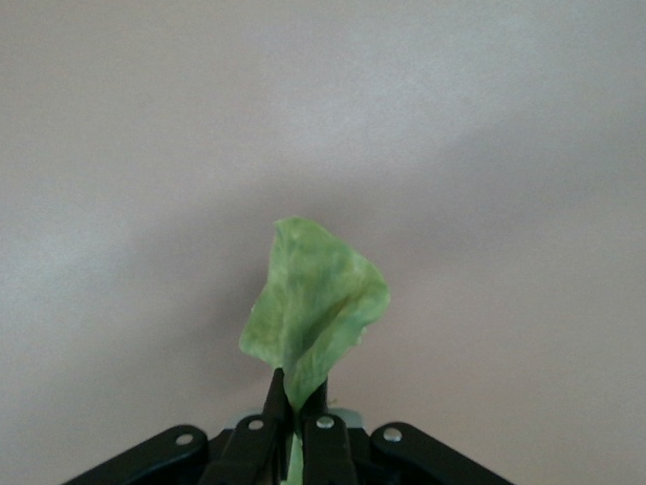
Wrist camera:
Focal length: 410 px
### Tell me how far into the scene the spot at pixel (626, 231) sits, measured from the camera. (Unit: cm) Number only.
30.4

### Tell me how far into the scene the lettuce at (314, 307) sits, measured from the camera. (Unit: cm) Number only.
15.1

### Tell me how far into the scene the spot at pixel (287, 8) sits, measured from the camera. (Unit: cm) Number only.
28.3

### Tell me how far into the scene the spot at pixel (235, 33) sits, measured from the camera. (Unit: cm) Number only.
28.7

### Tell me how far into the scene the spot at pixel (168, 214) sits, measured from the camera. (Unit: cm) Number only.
31.3

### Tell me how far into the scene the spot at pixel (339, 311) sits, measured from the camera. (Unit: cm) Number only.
15.2

